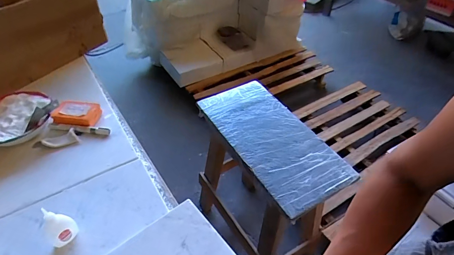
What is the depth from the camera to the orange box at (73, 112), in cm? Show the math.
Edge pixels: (52, 112), (100, 116)
Real size across the view ≈ 11.8 cm
Size in pixels = √((100 − 52)² + (116 − 112)²) = 48 px
Focal length ≈ 290 px
Depth = focal length × real size / size in pixels = 290 × 11.8 / 48 = 71.3 cm
